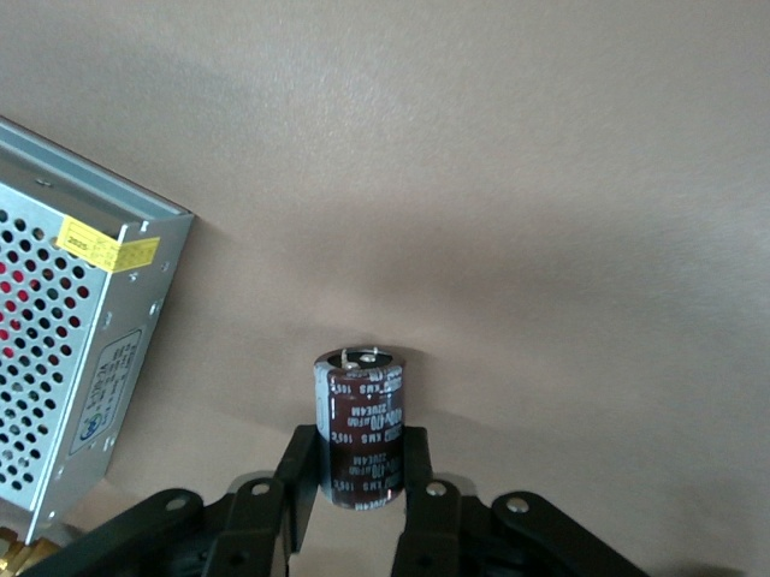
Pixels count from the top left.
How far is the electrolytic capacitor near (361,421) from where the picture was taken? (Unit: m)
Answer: 0.142 m.
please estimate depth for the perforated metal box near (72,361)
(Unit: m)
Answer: 0.148 m.
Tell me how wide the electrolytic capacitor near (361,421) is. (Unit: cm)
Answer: 2.7 cm.
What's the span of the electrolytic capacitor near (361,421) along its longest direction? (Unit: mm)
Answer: 52 mm.
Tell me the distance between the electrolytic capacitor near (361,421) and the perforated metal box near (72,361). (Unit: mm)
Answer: 95 mm.
